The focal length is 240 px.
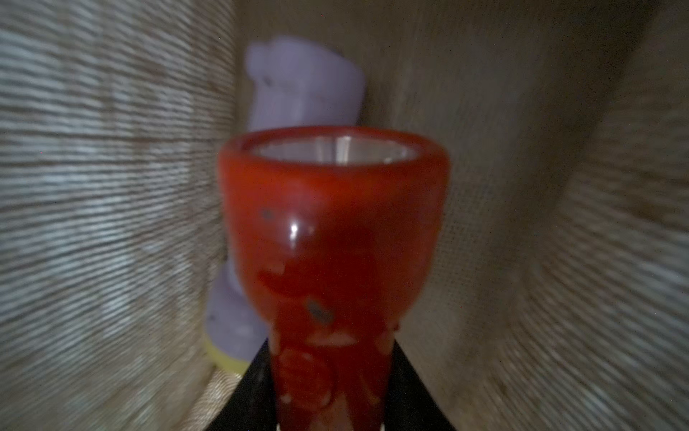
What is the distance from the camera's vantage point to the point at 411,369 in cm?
6.2

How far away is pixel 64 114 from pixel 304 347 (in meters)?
0.076

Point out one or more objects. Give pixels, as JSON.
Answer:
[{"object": "red flashlight", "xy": [332, 231]}, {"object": "lilac flashlight", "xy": [305, 89]}]

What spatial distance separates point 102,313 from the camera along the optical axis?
80mm

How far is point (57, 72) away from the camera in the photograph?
2.11 inches

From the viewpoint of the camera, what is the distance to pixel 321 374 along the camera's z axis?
0.057m

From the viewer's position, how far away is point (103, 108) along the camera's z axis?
0.062 meters

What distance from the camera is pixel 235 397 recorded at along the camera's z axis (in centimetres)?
5.7

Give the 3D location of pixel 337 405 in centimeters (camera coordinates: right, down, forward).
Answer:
(0.1, 4.3, 5.8)

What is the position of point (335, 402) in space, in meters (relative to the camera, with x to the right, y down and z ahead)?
(0.000, 0.043, 0.058)

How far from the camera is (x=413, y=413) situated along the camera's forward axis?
54 millimetres

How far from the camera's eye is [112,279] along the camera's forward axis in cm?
7.9
